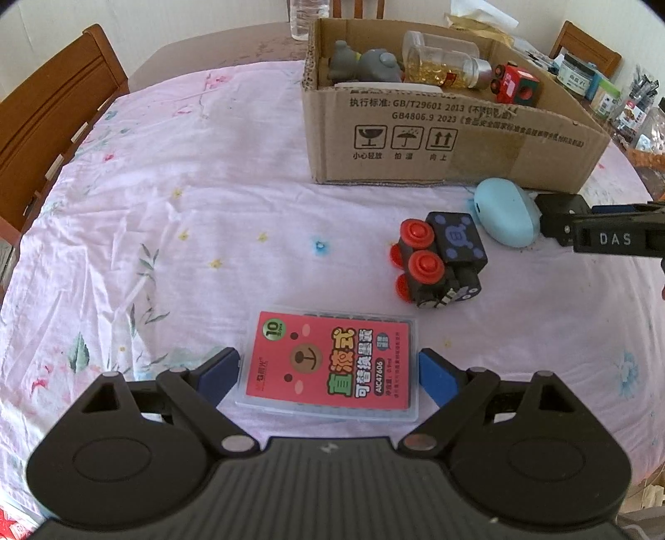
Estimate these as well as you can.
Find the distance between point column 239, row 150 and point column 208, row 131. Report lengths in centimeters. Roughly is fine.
approximately 5 cm
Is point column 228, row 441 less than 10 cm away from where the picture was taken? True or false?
true
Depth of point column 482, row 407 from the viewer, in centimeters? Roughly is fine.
approximately 7 cm
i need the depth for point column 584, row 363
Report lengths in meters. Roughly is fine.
approximately 0.15 m
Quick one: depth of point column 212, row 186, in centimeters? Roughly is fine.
approximately 21 cm
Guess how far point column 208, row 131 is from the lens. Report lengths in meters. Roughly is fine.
approximately 0.25 m
